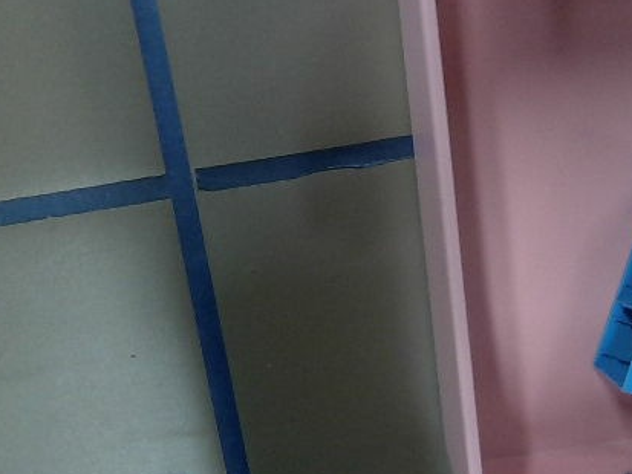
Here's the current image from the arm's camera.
Question: Give the depth of pixel (348, 297) relative to the camera. Measure in inches.
Answer: From where the picture was taken, pixel (348, 297) is about 12.4 inches away.

Question: How far back from the lens is pixel (331, 161)? Measure in inches.
Answer: Measured from the camera, pixel (331, 161) is 12.1 inches away.

Question: the camera and pixel (121, 168) less than 8.1 inches apart?
Answer: no

Question: Straight-line distance, pixel (156, 450) to pixel (348, 297)? Measure in inches.
Answer: The distance separating pixel (156, 450) and pixel (348, 297) is roughly 4.4 inches.

Question: From the camera's point of view, is pixel (403, 254) more than 28 inches away?
Answer: no

Question: Tell me the distance from the viewpoint to pixel (557, 320). Measure in inches.
Answer: Pixel (557, 320) appears at a camera distance of 12.4 inches.

Question: What distance separates pixel (156, 450) from the camera? Measure in inches.
Answer: Relative to the camera, pixel (156, 450) sits at a depth of 12.8 inches.

